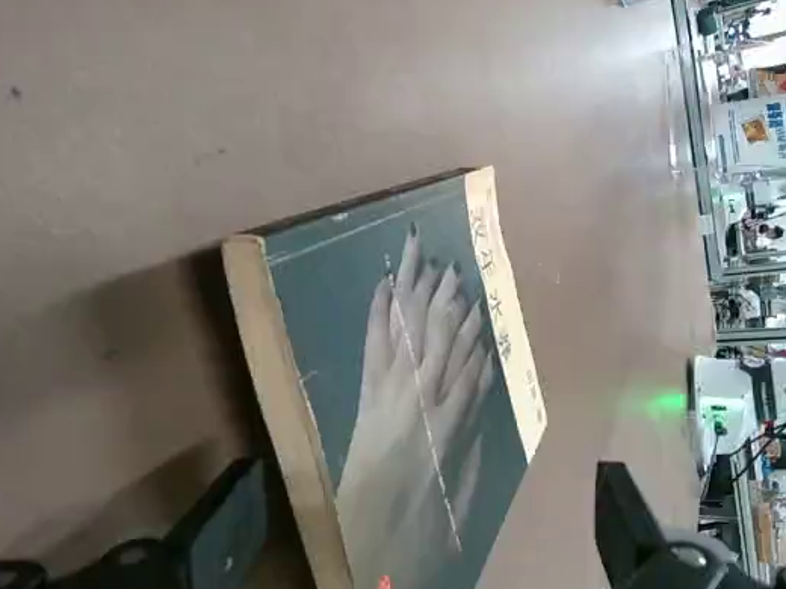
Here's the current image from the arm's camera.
Query: Are the gripper and the book at pixel (380, 317) aligned to within 0.02 m? Answer yes or no.
Result: No.
Query: Tell me whether the jaws would still fall short of the book at pixel (380, 317) once pushed 0.073 m along their axis. Answer yes or no.
Result: No.
